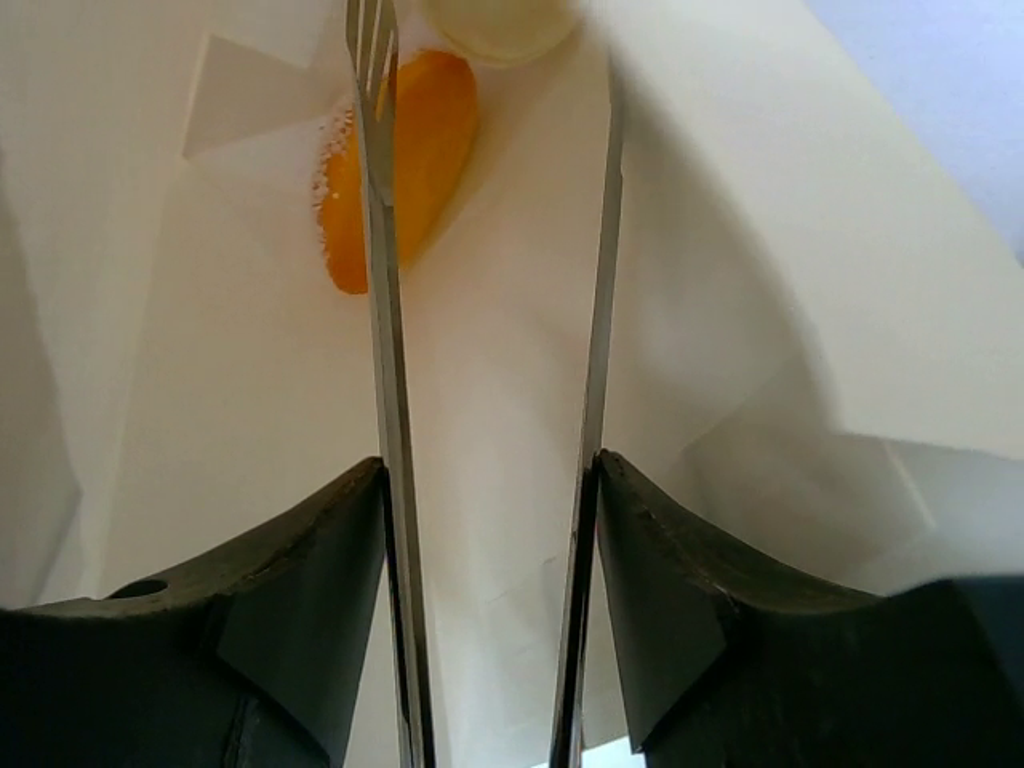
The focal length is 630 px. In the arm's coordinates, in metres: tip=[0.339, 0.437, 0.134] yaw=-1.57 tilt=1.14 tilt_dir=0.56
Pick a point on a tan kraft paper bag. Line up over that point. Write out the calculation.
Tan kraft paper bag: at (720, 240)
Spot straight below the gripper: (702, 444)
Error right in the image ≈ 0.011 m
Error up in the image ≈ 0.064 m
Image right, in the arm's axes = (cos(yaw), sin(yaw)) = (cos(-1.57), sin(-1.57)) = (0.001, -1.000)
Image up, in the arm's axes = (-sin(yaw), cos(yaw)) = (1.000, 0.001)
Move = error right · image right + error up · image up = 0.011 · (0.001, -1.000) + 0.064 · (1.000, 0.001) = (0.064, -0.011) m
Target = tip + move = (0.339, 0.437) + (0.064, -0.011) = (0.403, 0.426) m
Distance to move = √(0.064² + (-0.011)²) = 0.065 m
Lined up to begin with (within 0.02 m)? 0.065 ≥ 0.02, so no
